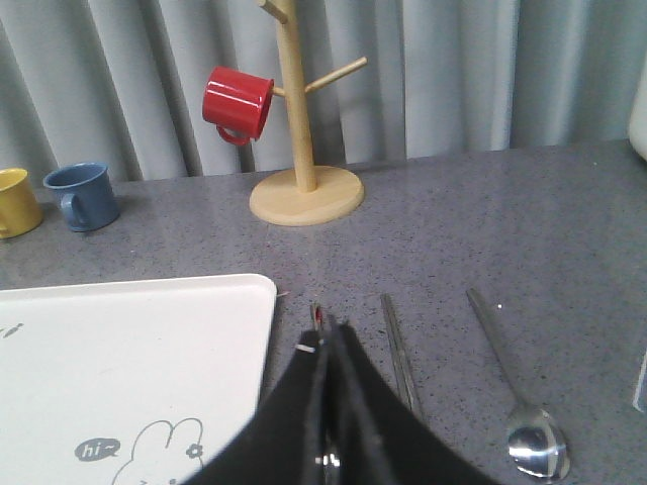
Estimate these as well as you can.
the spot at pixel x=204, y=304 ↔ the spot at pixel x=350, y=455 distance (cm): 42.4
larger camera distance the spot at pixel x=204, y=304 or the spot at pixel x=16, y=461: spot at pixel x=204, y=304
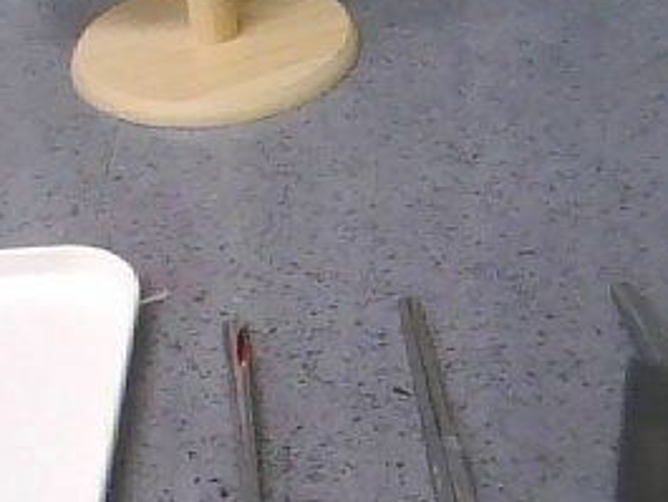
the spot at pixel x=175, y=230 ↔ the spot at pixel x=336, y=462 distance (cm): 14.7
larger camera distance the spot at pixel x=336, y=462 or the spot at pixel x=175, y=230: spot at pixel x=175, y=230
